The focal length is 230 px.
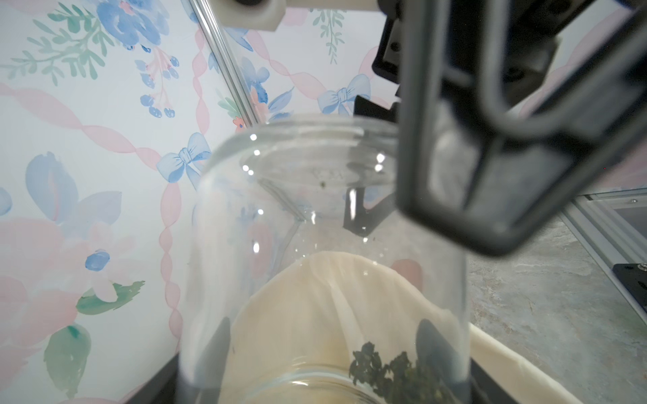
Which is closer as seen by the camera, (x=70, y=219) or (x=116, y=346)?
(x=70, y=219)

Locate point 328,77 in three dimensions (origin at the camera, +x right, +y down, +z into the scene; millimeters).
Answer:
(24, -298, 558)

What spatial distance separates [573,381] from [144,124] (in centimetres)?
78.8

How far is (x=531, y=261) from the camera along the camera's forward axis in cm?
45.9

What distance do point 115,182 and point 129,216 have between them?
0.057m

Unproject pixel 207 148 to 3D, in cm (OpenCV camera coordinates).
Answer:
(-27.0, -13.0, 54.7)

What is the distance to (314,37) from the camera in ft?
1.708

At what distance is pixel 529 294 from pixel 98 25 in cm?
87.5

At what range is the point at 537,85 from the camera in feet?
0.287

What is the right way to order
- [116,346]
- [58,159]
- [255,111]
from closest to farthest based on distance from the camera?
[58,159], [116,346], [255,111]

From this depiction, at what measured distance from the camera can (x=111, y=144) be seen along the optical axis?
381 mm

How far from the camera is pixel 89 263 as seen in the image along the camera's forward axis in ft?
1.127

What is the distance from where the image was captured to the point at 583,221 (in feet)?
1.605

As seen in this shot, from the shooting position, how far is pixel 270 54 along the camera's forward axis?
0.572m

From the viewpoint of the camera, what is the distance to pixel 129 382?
37.0cm

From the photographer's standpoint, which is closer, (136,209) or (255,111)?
(136,209)

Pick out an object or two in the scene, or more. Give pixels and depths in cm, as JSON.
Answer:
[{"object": "tea leaves", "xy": [384, 370], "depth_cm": 7.1}]

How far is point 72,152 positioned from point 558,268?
85.5cm
